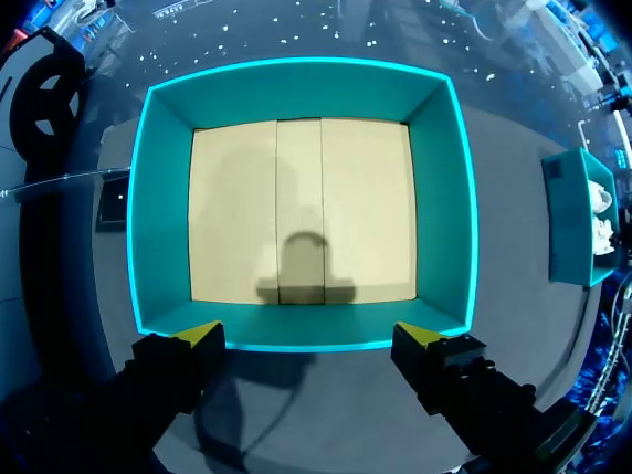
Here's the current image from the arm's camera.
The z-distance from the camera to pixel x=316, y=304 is 332 millimeters.
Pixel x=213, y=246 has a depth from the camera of 330 millimeters.
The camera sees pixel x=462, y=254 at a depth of 219 millimeters.
